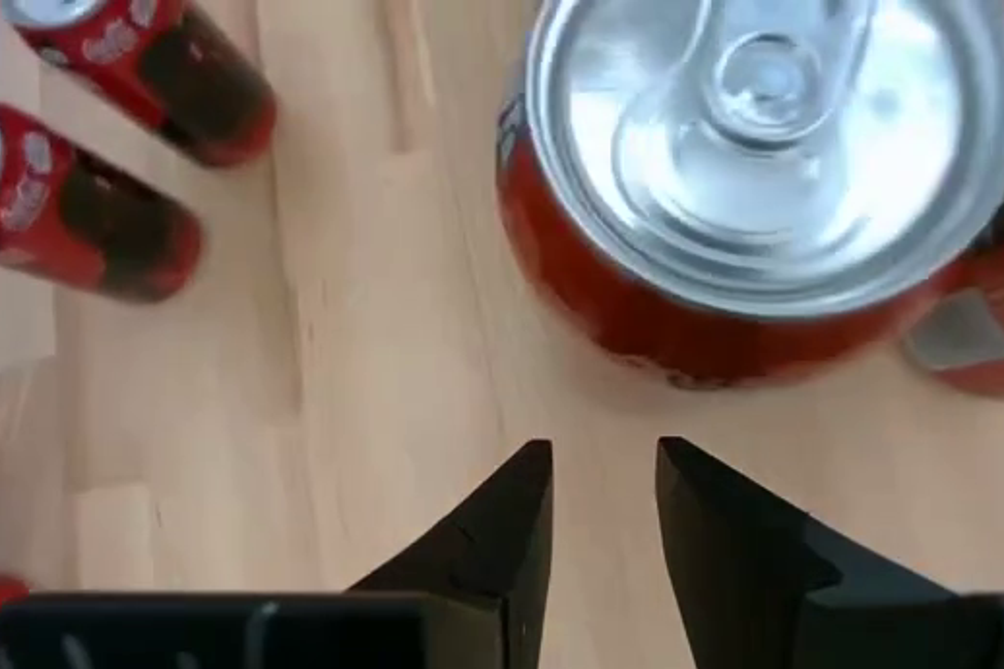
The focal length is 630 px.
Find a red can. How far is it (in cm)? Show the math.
Position in the image: (45, 212)
Opposite edges: (38, 277), (76, 146)
Span in pixels = √((76 - 38)² + (277 - 146)²) = 136 px
Real span ≈ 6.0 cm
Depth = focal length × real span / span in pixels = 630 × 6.0 / 136 = 27.8 cm
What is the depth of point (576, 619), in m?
0.236
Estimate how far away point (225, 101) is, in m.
0.323
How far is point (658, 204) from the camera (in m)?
0.072
